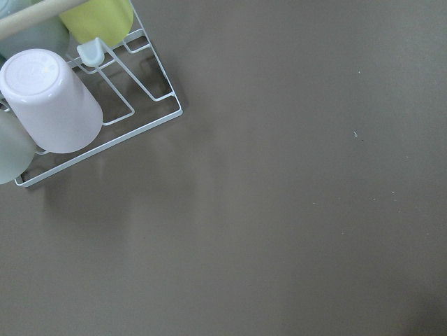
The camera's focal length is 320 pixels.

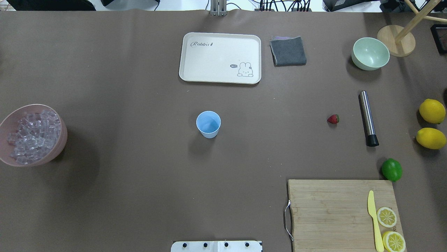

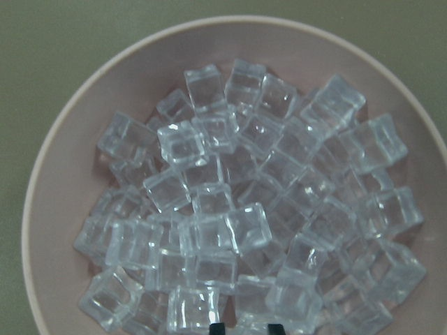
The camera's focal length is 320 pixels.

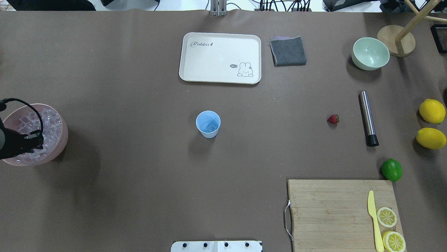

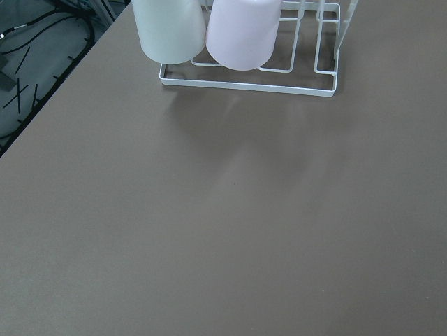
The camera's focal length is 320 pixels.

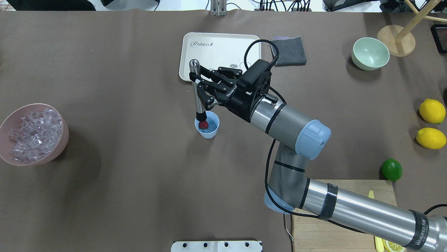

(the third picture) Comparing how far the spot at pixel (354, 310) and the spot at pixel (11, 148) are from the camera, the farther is the spot at pixel (11, 148).
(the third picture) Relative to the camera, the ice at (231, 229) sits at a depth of 7in.
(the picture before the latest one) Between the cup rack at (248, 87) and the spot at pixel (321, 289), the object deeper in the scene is the cup rack at (248, 87).
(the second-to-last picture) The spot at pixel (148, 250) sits 15in from the camera.
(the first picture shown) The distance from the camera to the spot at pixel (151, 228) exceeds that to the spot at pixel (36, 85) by 5in.
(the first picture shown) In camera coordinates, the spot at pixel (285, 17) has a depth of 18in.
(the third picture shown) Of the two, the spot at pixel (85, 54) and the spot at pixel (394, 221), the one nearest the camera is the spot at pixel (394, 221).
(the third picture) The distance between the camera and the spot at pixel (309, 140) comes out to 8in.
